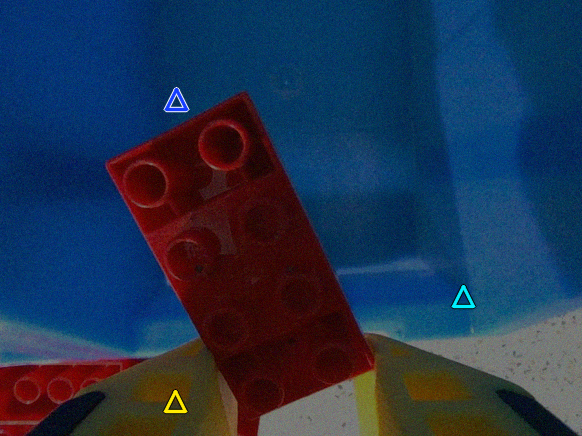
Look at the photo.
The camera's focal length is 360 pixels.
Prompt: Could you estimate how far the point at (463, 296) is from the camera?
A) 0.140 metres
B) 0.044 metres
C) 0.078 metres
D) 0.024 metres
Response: A

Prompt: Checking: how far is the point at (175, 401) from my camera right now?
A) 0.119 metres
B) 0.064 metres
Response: B

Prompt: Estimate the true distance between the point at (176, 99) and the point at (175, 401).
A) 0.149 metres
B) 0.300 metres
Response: A

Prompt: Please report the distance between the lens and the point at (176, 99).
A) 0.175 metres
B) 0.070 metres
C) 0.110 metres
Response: A

